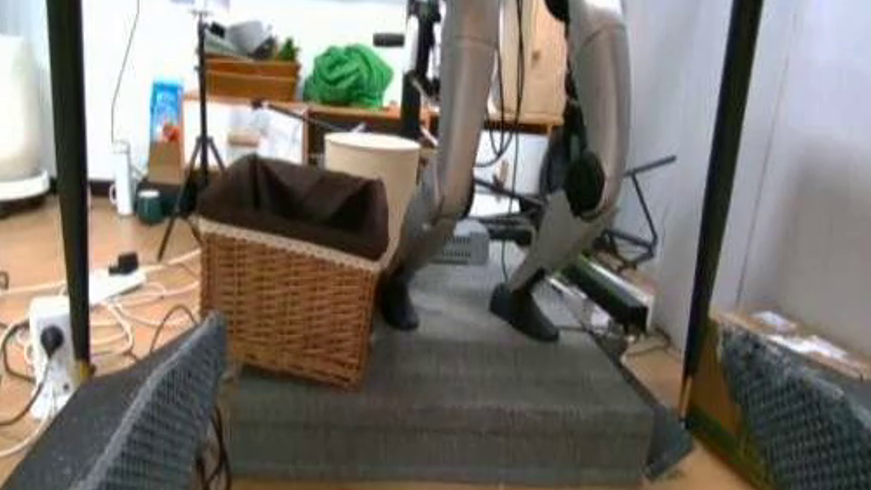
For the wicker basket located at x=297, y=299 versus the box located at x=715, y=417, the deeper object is the box.
